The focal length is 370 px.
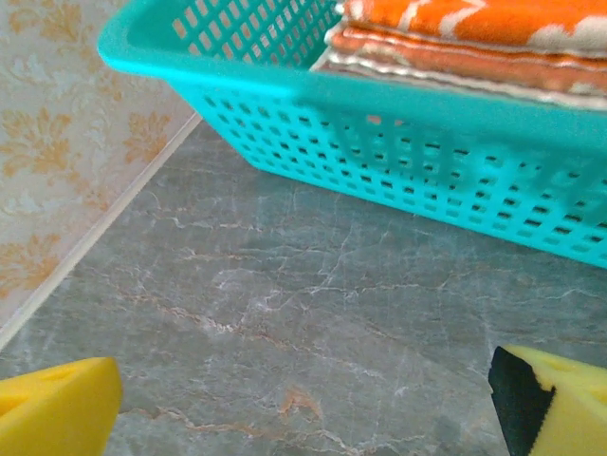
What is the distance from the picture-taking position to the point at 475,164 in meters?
0.13

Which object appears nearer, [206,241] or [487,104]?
[487,104]

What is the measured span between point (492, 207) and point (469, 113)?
2.86 inches

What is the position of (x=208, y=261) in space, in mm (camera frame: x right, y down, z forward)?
(-54, 19, 220)

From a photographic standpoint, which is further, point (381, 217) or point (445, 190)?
point (381, 217)

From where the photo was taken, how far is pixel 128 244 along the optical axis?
0.24 metres

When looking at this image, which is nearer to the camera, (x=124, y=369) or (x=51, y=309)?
(x=124, y=369)

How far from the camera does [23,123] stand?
25.3cm

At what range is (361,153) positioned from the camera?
163 mm

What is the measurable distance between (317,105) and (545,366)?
0.305 feet

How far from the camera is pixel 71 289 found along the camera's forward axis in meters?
0.23

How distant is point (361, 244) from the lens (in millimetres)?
204

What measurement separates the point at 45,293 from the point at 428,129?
24.6cm

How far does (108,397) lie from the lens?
0.09 meters

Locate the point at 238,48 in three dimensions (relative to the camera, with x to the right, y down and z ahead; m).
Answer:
(-0.038, -0.112, 0.232)

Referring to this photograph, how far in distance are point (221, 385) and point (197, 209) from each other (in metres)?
0.11

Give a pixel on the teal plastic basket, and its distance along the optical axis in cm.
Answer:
[398, 142], 14.1 cm

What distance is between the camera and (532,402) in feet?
0.25
